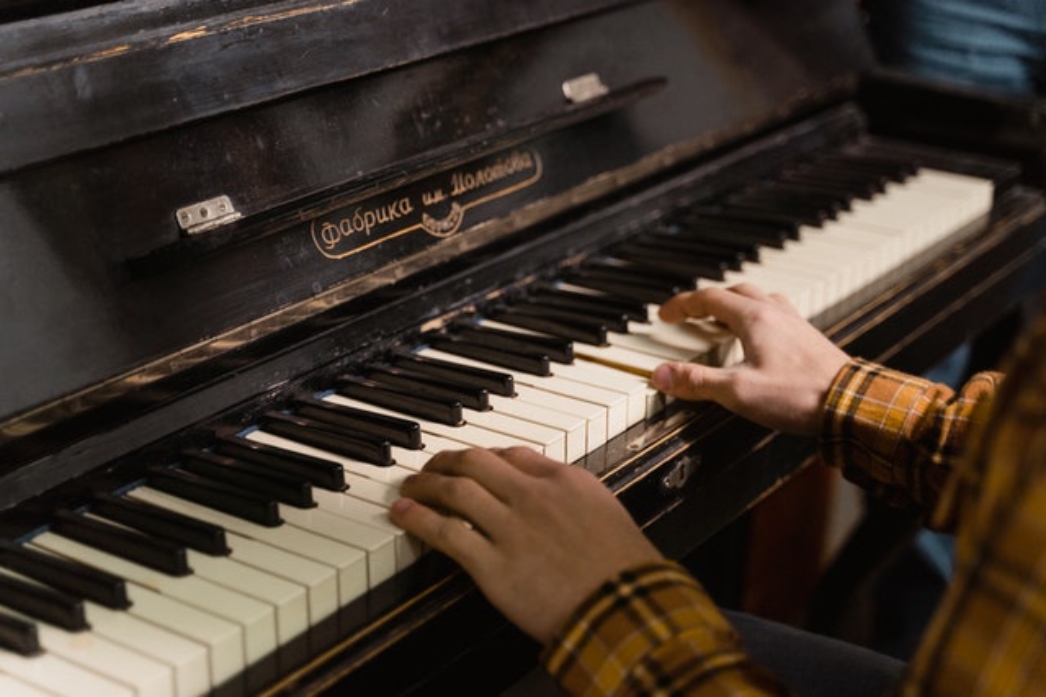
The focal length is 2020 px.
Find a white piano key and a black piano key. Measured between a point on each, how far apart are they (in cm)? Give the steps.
White piano key: pixel (182, 591), depth ≈ 99.9 cm
Black piano key: pixel (162, 524), depth ≈ 105.6 cm
Gap across the image ≈ 3.5 cm
Depth gap = 105.6 - 99.9 = 5.7 cm
Straight-line distance = sqrt(gap across the image^2 + depth gap^2) = sqrt(3.5^2 + 5.7^2) = 6.7 cm
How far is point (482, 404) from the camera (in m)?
1.197
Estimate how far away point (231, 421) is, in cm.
117.0
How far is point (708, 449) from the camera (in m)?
1.254
